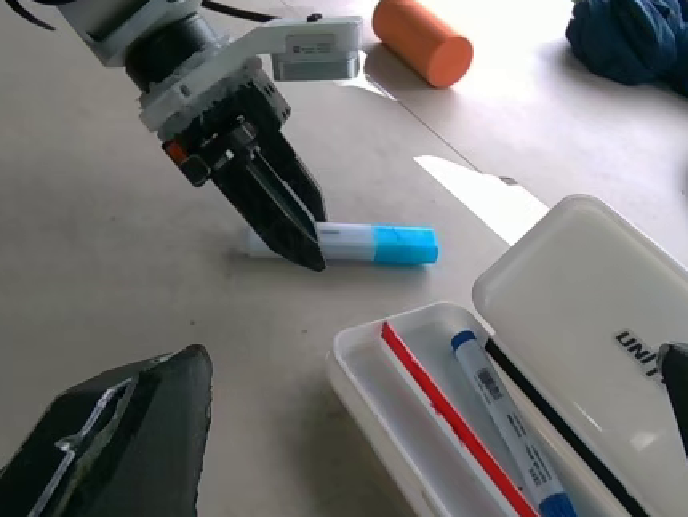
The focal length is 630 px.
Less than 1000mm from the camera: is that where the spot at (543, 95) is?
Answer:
yes
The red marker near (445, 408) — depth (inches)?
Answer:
11.2
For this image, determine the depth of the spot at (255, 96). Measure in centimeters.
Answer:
32.0
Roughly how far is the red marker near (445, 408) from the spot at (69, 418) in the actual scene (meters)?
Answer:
0.232
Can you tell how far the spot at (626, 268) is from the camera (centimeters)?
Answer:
29.4
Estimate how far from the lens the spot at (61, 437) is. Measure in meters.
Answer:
0.068
